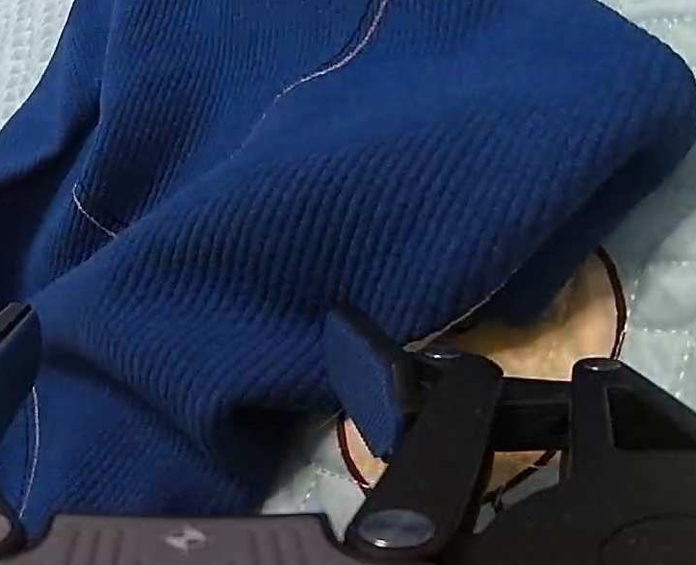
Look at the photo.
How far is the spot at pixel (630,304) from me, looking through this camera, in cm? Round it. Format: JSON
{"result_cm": 14}
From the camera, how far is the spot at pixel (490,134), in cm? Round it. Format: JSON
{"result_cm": 14}
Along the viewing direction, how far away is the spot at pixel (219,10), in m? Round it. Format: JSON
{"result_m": 0.25}
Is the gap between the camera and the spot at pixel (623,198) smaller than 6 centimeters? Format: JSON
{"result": false}
